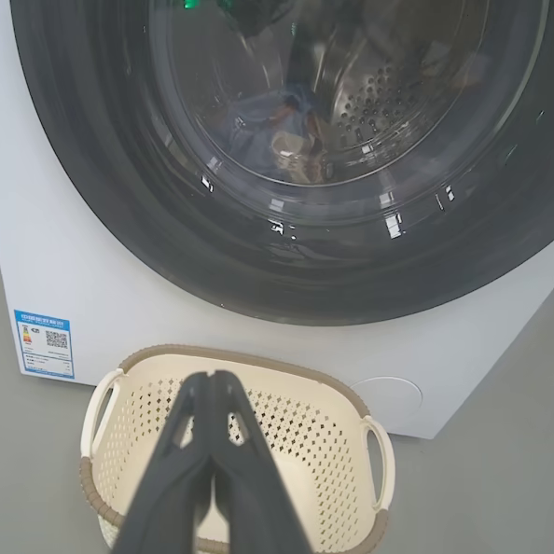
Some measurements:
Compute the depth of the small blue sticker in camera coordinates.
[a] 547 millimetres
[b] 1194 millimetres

a

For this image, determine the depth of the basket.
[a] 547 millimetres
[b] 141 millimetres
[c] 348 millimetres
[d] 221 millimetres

a

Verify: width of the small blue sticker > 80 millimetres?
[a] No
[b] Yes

a

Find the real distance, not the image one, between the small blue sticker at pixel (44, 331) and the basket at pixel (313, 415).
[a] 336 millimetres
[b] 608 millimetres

a

